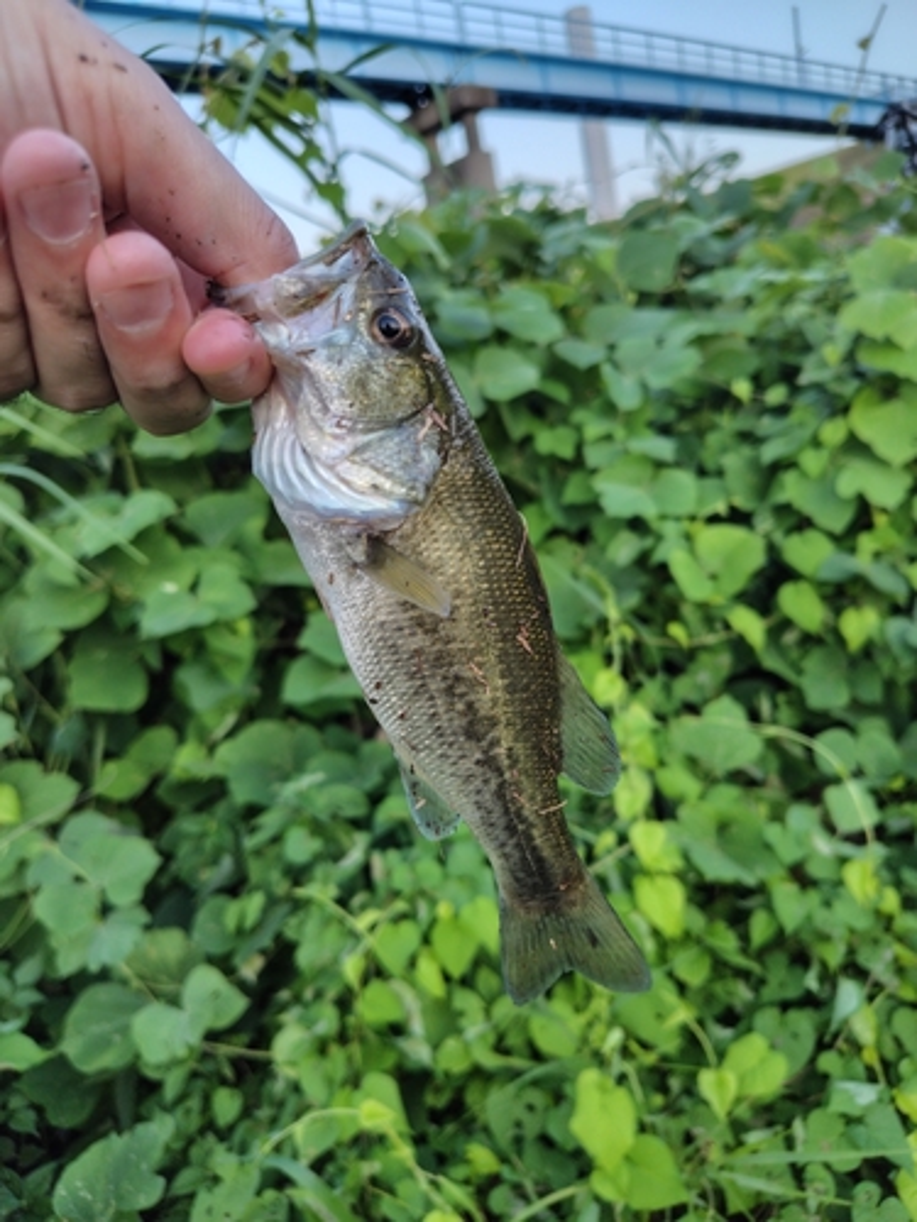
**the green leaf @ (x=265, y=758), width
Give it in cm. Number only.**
8.0

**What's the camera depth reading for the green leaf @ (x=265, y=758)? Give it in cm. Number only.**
97.6

